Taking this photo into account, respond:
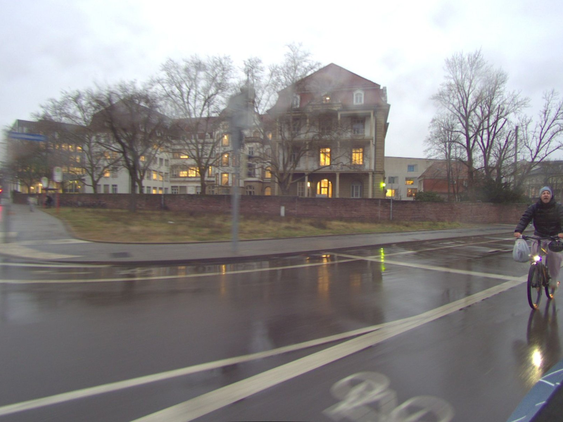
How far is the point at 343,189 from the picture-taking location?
51787mm

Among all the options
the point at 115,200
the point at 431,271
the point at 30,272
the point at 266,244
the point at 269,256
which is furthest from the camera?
the point at 115,200

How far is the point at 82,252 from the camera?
1007 centimetres

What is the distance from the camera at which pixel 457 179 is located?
2949 inches

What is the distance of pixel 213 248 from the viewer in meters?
11.6

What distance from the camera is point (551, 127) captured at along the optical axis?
1674 inches

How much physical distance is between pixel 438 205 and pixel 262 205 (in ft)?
64.2

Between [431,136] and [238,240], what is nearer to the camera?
[238,240]

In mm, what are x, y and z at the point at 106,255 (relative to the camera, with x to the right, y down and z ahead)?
(-4924, 1210, 9684)

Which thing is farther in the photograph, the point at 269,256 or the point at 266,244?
the point at 266,244

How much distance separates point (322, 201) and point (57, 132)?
40.8 m

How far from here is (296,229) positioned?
17913 mm

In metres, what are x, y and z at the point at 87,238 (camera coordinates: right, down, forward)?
(-6.75, 0.94, 11.98)

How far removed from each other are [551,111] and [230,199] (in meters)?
39.8

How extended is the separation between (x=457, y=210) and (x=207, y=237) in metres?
33.6

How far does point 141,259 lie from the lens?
9310 mm

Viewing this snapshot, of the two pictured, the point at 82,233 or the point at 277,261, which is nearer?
the point at 277,261

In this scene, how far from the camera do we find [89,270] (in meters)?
7.99

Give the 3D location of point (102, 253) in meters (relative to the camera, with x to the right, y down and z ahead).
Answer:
(-5.16, 1.19, 9.95)

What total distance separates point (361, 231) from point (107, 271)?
46.0 ft

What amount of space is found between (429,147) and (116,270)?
238 feet

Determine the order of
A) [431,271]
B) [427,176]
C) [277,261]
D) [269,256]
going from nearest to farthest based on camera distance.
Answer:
[431,271] < [277,261] < [269,256] < [427,176]

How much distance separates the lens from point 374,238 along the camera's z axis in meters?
16.5
